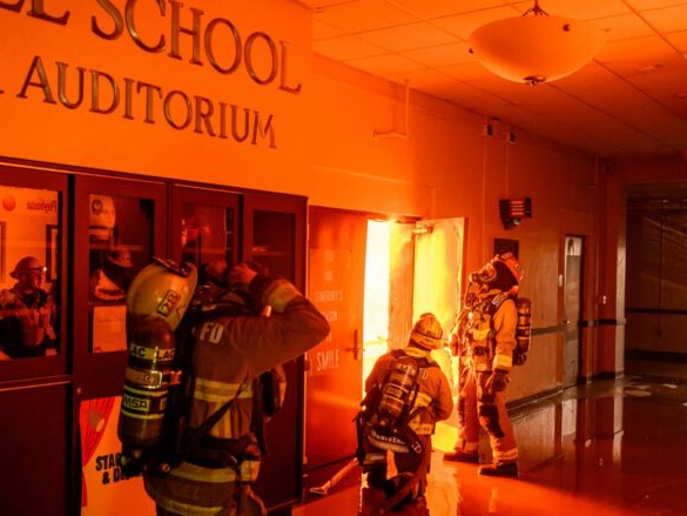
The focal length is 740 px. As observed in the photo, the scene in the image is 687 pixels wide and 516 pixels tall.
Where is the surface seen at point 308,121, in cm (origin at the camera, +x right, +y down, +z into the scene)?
(-27, -103, 560)

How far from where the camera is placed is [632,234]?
16945mm

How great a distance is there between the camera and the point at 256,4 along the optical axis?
5.11m

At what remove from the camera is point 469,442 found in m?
7.25

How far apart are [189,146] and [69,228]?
105 centimetres

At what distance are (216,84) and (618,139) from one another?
7846 mm

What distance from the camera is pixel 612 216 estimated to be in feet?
42.4

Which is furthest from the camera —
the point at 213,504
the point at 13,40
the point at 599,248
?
the point at 599,248

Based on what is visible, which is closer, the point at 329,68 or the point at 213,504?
the point at 213,504

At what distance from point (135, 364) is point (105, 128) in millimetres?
1708

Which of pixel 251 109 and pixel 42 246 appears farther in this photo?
pixel 251 109

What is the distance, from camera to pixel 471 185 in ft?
29.8

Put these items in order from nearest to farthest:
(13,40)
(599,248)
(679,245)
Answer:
(13,40) < (599,248) < (679,245)

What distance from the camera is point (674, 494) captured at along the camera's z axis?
6167 mm

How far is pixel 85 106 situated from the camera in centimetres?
396

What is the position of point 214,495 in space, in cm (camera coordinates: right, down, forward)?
(-54, 99, 302)

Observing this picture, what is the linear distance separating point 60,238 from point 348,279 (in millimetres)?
3438

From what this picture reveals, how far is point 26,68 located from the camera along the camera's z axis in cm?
369

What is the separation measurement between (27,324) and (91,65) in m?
1.44

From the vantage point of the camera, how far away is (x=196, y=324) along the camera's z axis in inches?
123

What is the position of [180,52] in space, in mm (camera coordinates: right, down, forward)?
(-1003, -1259, 4517)

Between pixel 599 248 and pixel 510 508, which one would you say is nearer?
pixel 510 508

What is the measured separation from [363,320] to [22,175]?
4.10 m
